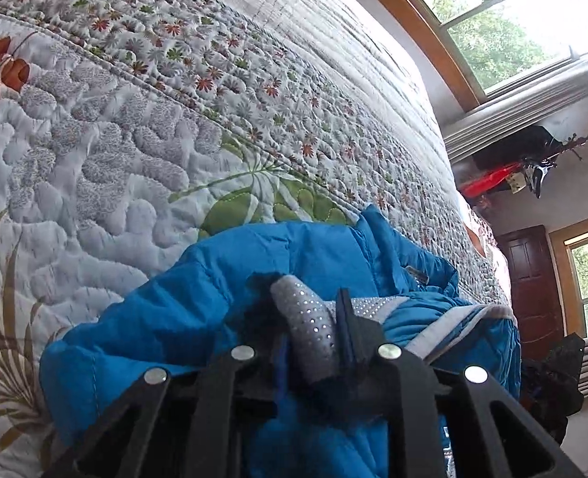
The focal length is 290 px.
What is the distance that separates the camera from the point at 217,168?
172 millimetres

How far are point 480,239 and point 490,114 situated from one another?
92.1 centimetres

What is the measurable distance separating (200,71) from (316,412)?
0.736ft

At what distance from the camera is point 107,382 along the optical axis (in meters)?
0.075

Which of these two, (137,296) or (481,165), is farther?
(481,165)

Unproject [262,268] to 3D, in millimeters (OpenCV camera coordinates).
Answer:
(-16, 15, 141)

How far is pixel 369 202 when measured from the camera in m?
0.276

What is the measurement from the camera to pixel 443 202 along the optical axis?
442 millimetres

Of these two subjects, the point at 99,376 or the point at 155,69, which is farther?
the point at 155,69

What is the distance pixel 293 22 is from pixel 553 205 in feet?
9.191

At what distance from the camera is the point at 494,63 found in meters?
1.321

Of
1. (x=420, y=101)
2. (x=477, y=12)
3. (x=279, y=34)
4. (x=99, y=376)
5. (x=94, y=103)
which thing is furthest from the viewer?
(x=477, y=12)

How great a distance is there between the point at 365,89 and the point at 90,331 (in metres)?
0.427

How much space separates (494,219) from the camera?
89.62 inches

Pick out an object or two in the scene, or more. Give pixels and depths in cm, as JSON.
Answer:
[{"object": "quilted bed", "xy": [102, 148], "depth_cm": 12.5}]

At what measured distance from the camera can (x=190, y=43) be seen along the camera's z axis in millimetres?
179

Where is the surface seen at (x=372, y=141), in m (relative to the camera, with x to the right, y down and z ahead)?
(0.091, -0.115, 0.314)

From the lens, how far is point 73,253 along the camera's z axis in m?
0.105
